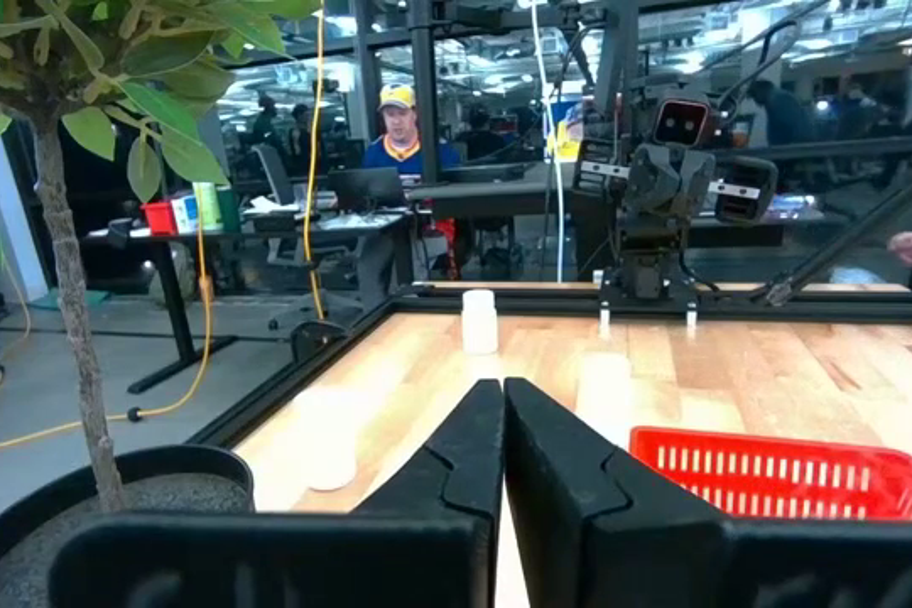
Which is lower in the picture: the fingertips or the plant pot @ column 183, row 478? the plant pot @ column 183, row 478
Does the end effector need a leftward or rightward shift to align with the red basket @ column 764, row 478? right
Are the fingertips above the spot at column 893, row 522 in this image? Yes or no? yes
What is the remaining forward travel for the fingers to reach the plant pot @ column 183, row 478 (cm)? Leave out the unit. 14.3
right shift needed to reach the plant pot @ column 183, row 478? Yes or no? no
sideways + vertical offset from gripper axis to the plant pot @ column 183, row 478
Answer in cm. left 14.7 and down 12.7
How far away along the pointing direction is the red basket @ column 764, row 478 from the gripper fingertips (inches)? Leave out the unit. 7.2
